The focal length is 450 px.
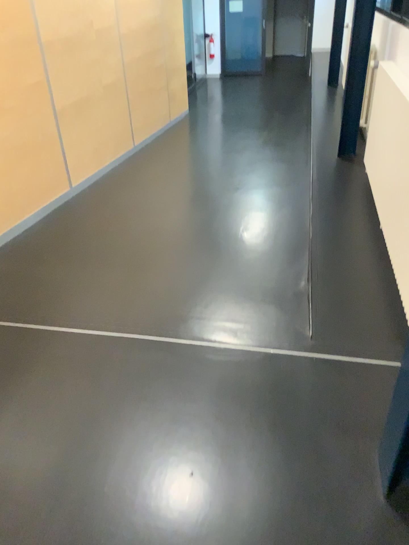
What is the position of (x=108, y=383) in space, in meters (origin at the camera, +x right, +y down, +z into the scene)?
(-0.39, 0.48, 1.88)

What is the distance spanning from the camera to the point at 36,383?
6.22ft

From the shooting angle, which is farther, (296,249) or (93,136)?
(93,136)

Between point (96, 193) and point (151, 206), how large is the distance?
0.67m

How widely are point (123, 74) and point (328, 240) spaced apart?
3.33 metres

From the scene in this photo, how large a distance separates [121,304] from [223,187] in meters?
2.00

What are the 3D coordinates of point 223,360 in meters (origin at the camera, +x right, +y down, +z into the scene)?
(0.09, 0.40, 1.96)

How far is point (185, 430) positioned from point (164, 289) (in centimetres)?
97

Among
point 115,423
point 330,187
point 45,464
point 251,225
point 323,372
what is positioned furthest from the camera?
point 330,187

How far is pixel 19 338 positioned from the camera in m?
2.16

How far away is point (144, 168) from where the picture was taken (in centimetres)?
472

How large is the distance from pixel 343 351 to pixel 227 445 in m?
0.69

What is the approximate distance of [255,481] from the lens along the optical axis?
1.48m

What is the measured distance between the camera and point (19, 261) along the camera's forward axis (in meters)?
2.86

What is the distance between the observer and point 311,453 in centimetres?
155

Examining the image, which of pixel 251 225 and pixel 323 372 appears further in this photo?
pixel 251 225

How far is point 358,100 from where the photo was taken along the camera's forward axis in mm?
3816

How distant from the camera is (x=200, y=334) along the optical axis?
212cm

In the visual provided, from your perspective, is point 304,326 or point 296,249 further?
point 296,249

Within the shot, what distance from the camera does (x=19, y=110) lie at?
3141 millimetres

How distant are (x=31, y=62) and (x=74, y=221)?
1.17 metres

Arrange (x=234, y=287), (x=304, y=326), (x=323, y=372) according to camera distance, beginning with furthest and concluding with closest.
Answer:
(x=234, y=287)
(x=304, y=326)
(x=323, y=372)

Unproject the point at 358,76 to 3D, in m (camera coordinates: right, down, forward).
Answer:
(1.26, -1.56, 3.70)
